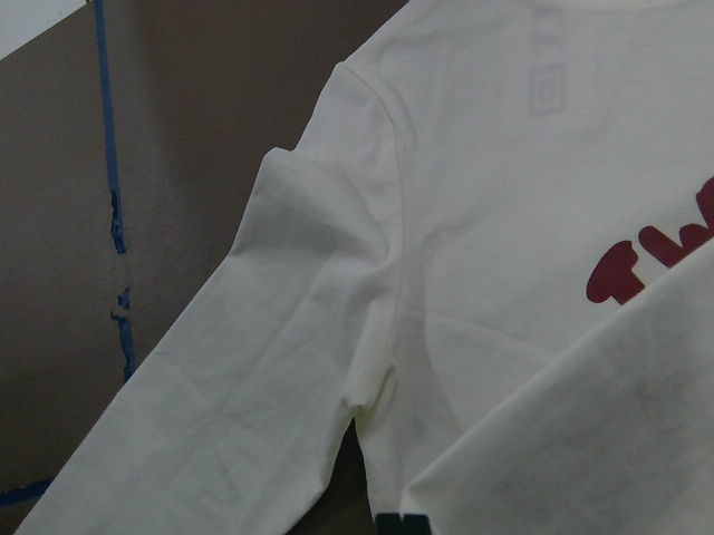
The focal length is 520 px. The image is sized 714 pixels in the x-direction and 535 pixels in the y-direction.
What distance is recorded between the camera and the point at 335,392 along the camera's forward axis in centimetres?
28.4

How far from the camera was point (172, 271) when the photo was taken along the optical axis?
1.153 feet

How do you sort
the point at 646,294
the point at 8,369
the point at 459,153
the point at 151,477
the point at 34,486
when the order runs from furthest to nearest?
the point at 8,369 → the point at 34,486 → the point at 151,477 → the point at 459,153 → the point at 646,294

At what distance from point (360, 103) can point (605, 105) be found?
14.0 cm

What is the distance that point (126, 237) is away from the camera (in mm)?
375

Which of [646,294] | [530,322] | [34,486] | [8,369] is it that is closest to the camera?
[646,294]

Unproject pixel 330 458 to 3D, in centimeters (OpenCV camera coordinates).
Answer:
(-1.5, 10.3, 27.6)

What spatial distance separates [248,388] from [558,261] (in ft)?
0.616

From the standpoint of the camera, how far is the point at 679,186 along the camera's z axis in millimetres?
243

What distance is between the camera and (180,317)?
1.111 feet

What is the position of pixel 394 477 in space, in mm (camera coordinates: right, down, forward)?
(18, 107, 261)

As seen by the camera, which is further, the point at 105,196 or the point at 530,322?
the point at 105,196

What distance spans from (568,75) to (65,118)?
1.298 feet

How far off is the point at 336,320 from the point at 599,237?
144 millimetres

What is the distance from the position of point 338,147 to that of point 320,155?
0.013 metres

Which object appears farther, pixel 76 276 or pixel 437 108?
pixel 76 276

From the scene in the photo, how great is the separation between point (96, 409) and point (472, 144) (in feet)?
0.977

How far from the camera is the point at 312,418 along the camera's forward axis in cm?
28.6

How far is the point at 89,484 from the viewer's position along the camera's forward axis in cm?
33.4

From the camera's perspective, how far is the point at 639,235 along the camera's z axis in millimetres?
244

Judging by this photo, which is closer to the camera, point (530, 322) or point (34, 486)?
point (530, 322)

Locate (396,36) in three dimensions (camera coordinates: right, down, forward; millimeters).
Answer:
(24, -146, 327)

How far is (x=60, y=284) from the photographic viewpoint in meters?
0.390
